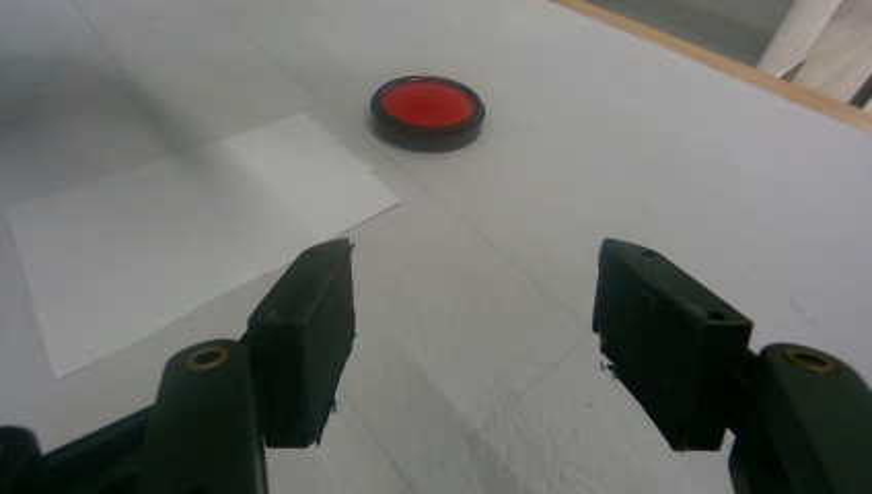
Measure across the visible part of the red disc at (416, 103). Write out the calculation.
Actual size ≈ 5.3 cm
Opposite edges: (383, 103), (471, 103)
Size in the image = 471 - 383 = 88 px
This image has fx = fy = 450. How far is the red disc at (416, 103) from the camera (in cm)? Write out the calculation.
Depth = focal length · actual size / size in the image = 450 · 5.3 / 88 = 27.1 cm
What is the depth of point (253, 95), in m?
0.28
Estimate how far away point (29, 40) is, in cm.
30.9
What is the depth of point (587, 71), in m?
0.34
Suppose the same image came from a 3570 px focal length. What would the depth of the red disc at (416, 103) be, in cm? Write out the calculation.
Depth = focal length · actual size / size in the image = 3570 · 5.3 / 88 = 215.0 cm
